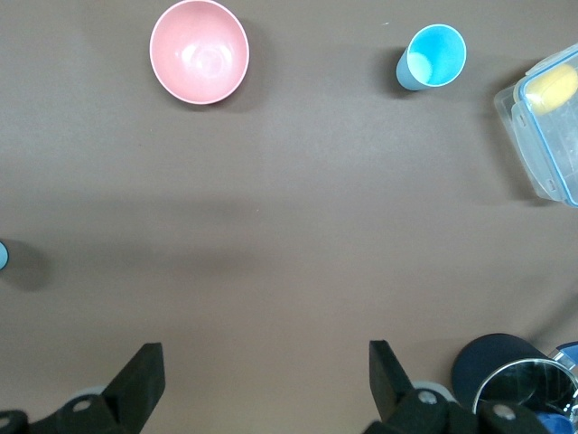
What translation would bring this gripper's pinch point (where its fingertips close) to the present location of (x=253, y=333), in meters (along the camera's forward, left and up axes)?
(0.437, 0.055, -0.138)

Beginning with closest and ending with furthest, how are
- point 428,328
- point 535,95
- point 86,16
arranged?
1. point 535,95
2. point 86,16
3. point 428,328

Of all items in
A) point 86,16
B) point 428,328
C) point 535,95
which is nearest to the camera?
point 535,95

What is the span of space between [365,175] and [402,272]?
174 mm

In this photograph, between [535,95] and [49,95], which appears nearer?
[535,95]

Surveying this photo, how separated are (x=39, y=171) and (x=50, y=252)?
134 mm

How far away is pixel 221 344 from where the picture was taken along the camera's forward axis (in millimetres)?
604

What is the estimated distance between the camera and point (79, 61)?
1.727 feet

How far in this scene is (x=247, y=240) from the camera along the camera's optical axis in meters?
0.573

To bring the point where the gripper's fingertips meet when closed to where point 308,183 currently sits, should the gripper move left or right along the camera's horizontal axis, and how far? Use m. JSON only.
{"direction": "right", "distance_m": 0.038}

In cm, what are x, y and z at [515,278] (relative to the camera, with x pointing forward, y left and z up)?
(58.6, -37.9, -10.1)

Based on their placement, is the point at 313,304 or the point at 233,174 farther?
the point at 313,304

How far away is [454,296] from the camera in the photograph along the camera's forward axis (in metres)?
0.591

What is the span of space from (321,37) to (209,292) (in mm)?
441

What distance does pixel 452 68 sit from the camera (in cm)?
47.5

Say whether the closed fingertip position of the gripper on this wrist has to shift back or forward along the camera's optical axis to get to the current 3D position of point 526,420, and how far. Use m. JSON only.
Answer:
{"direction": "back", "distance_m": 0.072}

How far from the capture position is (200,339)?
0.602 meters

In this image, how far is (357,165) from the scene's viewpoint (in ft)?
1.816

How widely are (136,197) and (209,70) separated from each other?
230 mm

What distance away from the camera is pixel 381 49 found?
525mm

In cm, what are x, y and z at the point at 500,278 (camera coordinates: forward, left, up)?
(58.6, -35.4, -10.1)

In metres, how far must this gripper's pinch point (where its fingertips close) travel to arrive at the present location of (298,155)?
0.418

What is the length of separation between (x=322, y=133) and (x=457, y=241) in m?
0.284

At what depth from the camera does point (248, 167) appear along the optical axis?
553 mm

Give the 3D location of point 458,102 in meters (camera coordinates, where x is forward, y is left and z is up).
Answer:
(0.538, -0.259, 0.179)

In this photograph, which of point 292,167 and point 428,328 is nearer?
point 292,167

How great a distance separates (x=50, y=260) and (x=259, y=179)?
1.237ft
